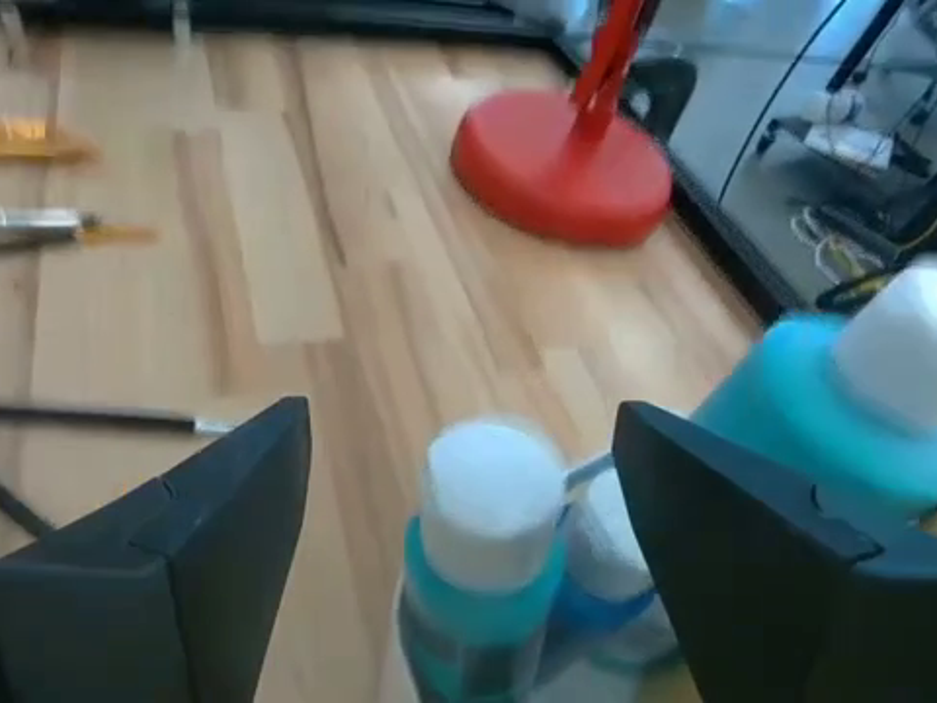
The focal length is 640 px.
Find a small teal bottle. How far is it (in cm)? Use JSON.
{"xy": [483, 549], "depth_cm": 11.3}
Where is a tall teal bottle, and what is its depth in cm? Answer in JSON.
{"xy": [846, 399], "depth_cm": 13.1}
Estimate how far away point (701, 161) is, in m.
2.35
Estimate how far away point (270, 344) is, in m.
0.29
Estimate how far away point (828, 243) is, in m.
2.13
